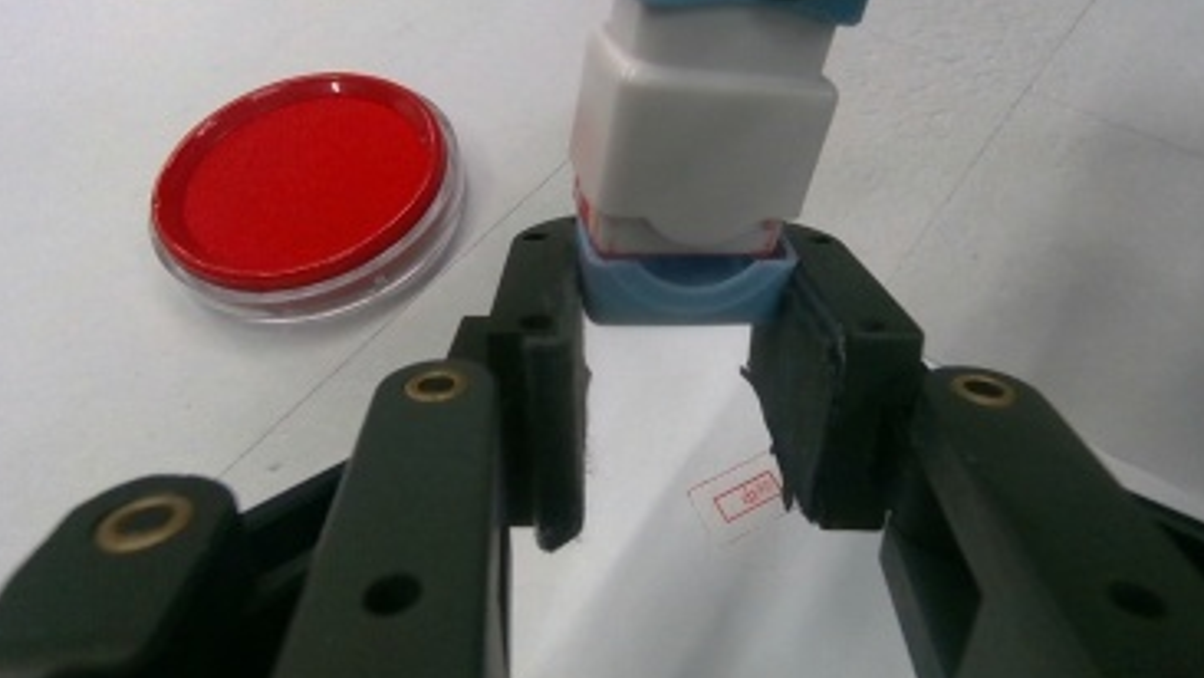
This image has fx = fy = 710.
**check: width of the round red shallow dish < 130 mm?**
Yes.

**If I'm looking through this camera, how far away is the round red shallow dish? Tell me briefly.**
Somewhere near 185 mm.

